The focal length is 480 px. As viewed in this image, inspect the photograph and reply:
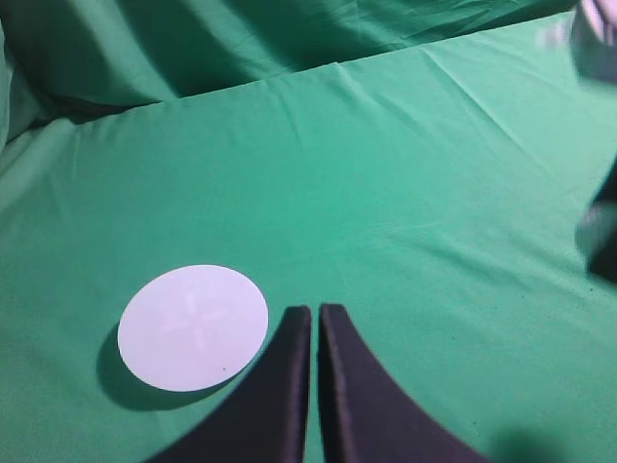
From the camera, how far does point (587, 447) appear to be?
301mm

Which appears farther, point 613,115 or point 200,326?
point 613,115

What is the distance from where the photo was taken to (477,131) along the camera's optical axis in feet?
1.785

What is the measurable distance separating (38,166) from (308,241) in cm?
37.6

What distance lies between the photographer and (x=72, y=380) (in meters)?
0.376

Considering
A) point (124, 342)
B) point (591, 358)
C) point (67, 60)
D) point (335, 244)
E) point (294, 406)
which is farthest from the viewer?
point (67, 60)

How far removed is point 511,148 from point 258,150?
283 millimetres

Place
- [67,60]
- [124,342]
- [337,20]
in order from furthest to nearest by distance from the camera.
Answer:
[337,20], [67,60], [124,342]

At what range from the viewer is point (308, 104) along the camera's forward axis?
634 mm

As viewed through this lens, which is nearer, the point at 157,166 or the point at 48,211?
the point at 48,211

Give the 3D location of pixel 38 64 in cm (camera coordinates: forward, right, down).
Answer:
(62.3, -35.1, -21.7)

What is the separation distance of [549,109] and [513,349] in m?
0.332

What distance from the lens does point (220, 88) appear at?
718mm

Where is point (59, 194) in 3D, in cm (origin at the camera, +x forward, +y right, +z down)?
(55.2, -28.4, -4.3)

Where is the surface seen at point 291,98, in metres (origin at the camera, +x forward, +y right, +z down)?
(0.650, -0.023, -0.181)

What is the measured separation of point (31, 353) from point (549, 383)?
0.394m

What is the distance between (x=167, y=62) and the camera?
680mm

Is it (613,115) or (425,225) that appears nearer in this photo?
(425,225)

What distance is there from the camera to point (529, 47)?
667 mm

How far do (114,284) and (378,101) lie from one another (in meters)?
0.385

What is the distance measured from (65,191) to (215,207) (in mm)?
190

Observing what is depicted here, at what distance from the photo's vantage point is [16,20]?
58.0 cm

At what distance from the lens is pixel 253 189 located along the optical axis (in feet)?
1.704
